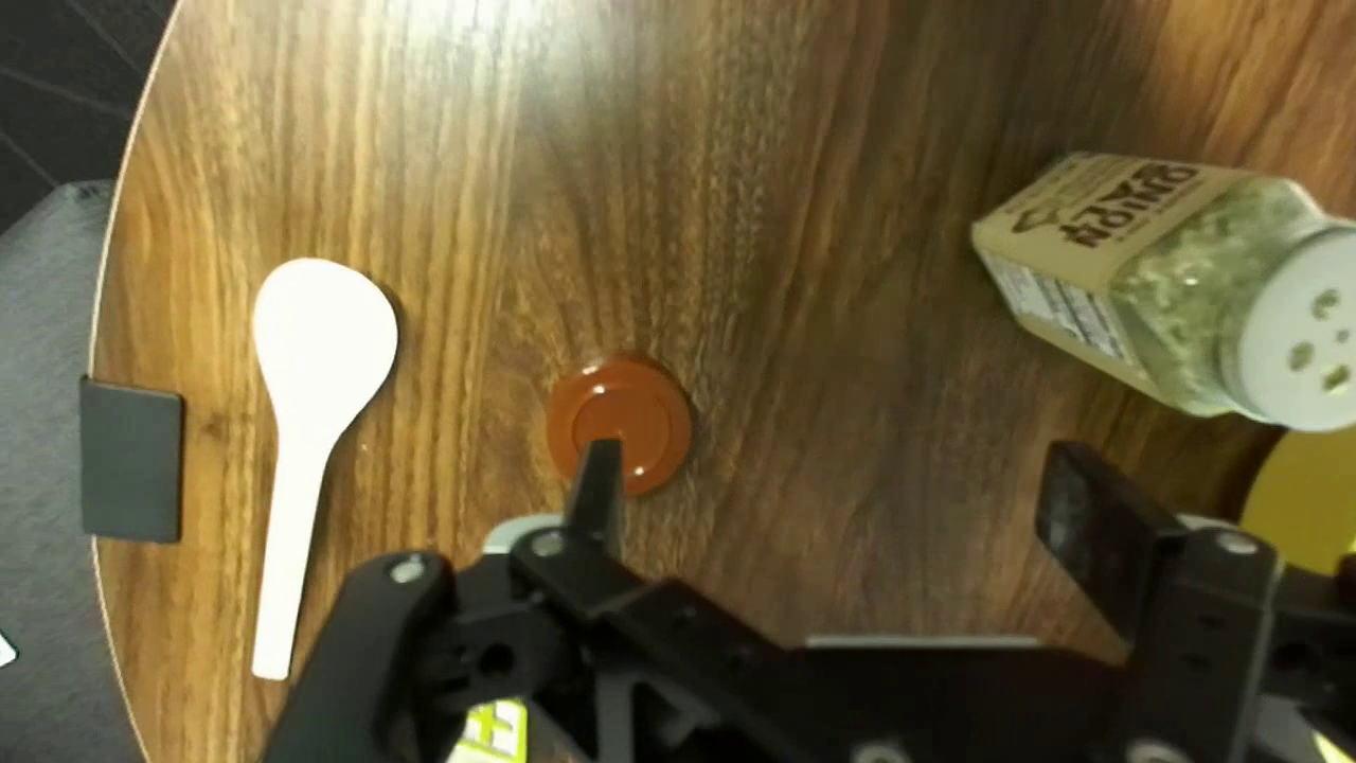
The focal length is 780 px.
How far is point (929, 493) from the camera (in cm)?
27.1
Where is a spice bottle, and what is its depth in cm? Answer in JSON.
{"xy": [1170, 263], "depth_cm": 16.7}
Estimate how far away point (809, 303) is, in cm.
24.2
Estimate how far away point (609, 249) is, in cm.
22.9
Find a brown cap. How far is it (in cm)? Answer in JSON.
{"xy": [619, 401], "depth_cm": 23.4}
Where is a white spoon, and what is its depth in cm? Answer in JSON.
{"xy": [322, 308], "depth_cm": 21.6}
